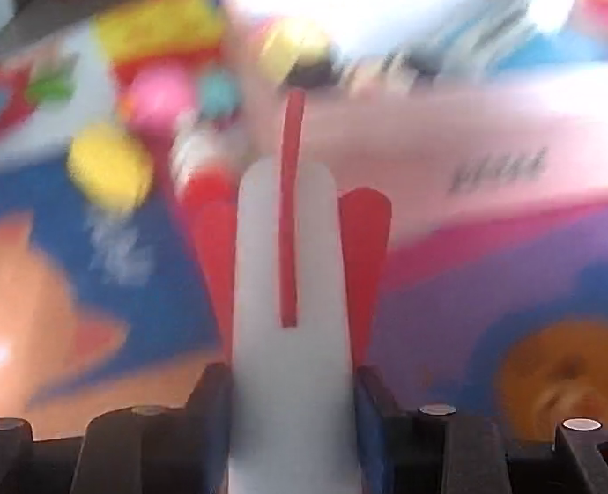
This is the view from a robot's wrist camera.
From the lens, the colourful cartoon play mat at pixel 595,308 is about 10.0 inches away.
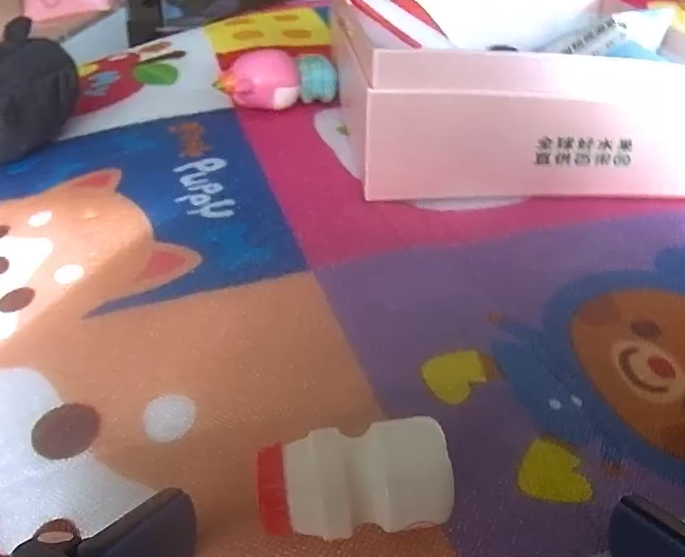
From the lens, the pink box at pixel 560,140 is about 10.9 inches away.
